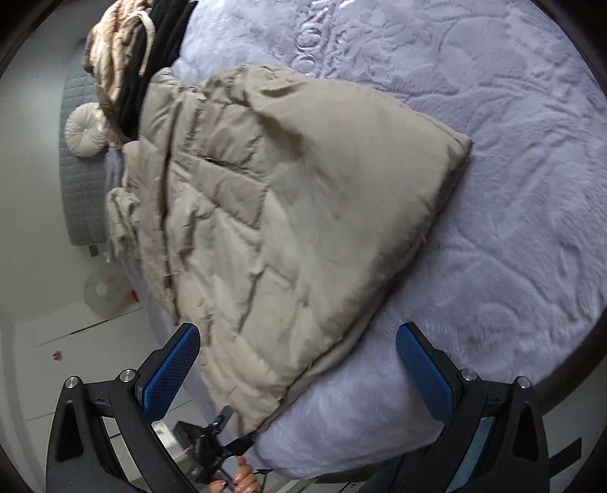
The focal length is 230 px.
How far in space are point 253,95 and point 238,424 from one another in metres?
0.48

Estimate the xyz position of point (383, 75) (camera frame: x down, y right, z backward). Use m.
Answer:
(-0.107, 0.050, -0.098)

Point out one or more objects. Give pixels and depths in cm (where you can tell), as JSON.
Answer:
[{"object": "round white cushion", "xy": [85, 131]}, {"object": "grey quilted headboard", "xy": [77, 189]}, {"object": "jacket", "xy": [288, 212], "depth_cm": 14.7}]

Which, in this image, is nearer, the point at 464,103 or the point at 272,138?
the point at 464,103

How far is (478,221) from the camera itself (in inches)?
3.39

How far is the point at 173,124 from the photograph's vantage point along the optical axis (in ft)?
0.77

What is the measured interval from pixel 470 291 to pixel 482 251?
2.1 centimetres

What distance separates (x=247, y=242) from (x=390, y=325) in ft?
0.40

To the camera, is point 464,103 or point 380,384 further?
point 380,384

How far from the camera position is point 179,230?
10.52 inches

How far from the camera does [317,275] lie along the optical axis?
0.446 feet

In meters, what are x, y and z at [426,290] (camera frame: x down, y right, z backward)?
(0.016, 0.071, -0.114)

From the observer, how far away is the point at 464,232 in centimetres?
9.3

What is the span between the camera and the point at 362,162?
0.09 m

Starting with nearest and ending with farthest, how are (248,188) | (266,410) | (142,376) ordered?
(142,376) < (248,188) < (266,410)

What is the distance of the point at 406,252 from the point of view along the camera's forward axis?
102 millimetres

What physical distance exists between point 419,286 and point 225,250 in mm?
165

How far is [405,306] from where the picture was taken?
0.410 ft
